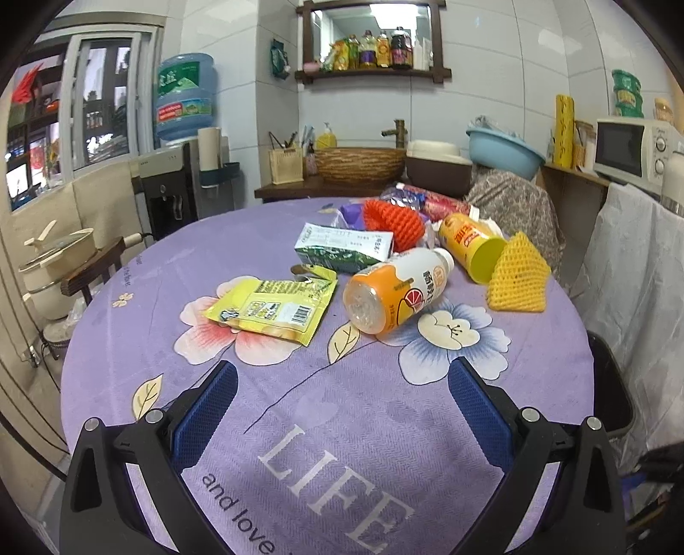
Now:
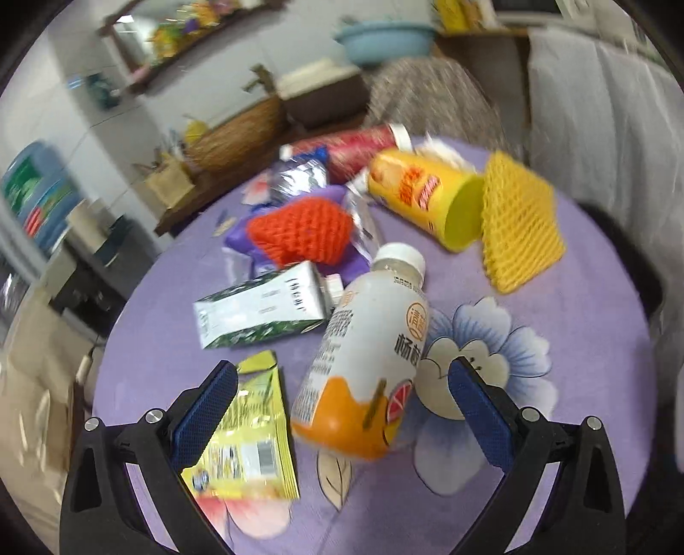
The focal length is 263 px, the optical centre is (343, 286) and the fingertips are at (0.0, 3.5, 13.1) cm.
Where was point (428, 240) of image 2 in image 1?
[460, 271]
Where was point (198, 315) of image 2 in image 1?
[304, 230]
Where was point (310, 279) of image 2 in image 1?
[388, 243]
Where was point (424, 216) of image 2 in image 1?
[464, 249]
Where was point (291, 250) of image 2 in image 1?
[387, 223]
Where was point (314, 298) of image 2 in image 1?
[385, 253]
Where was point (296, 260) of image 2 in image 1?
[386, 229]
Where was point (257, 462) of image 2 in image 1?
[293, 314]
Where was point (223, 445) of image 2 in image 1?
[268, 302]
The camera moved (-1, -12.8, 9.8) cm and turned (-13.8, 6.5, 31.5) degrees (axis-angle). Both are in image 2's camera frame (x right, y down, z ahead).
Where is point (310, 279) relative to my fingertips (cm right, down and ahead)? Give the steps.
Same point in image 1: (388, 243)
Lens distortion: small
Without the rotation = (388, 243) rotated by (13.8, -6.5, -31.5) degrees = (313, 167)
Parallax in y = 167 - 279 = -112 px
Pixels from centre = 167 - 286 = -119 px
Depth = (focal length * move down - pixels from centre * move ahead) / parallax = (263 * (-12.8) - (-119) * 9.8) / (-112) = (-3366.4 - (-1166.2)) / (-112) = -2200.2 / (-112) = 19.6 cm
Right of the camera = (x - centre x) * depth / focal length = (310 - 343) * 19.6 / 263 = -2.5 cm
Down from the camera = (y - centre y) * depth / focal length = (279 - 286) * 19.6 / 263 = -0.5 cm
From the fingertips = (right, down, depth) - fingertips = (-2.5, -0.5, 19.6) - (0.0, 3.5, 13.1) = (-2.5, -4.0, 6.5) cm
Would the fingertips close on that exact spot? no
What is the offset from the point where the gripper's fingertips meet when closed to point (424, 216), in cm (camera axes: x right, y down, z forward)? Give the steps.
Same point in image 1: (464, 249)
Lens distortion: too large to triangulate
Depth by eye ≈ 19.8 cm
Right of the camera ≈ 6.5 cm
Down from the camera ≈ -5.7 cm
From the fingertips = (right, down, depth) - fingertips = (6.5, -5.7, 19.8) - (0.0, 3.5, 13.1) = (6.5, -9.2, 6.7) cm
Would the fingertips close on that exact spot? no
